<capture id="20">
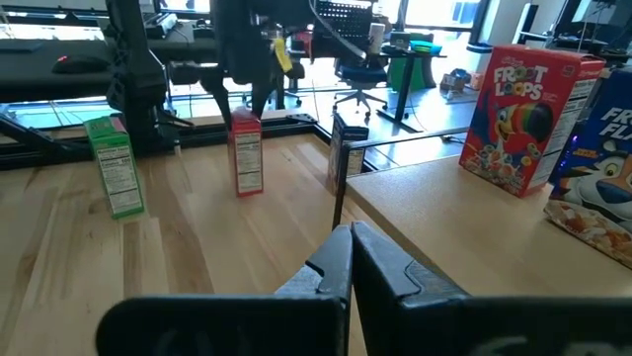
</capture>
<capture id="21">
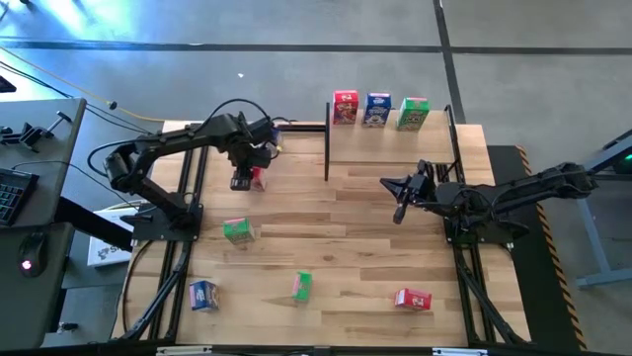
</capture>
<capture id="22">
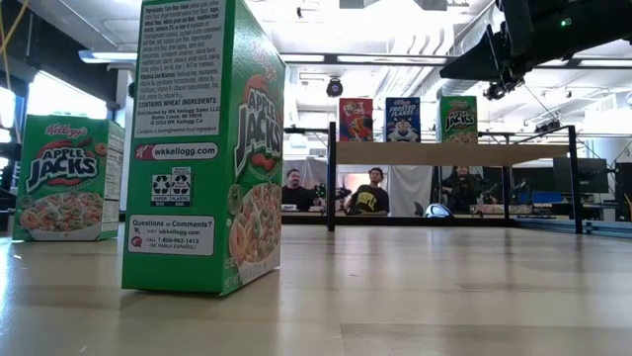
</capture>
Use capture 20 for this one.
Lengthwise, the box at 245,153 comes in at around 0.138m.
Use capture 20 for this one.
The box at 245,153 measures 0.046m across.
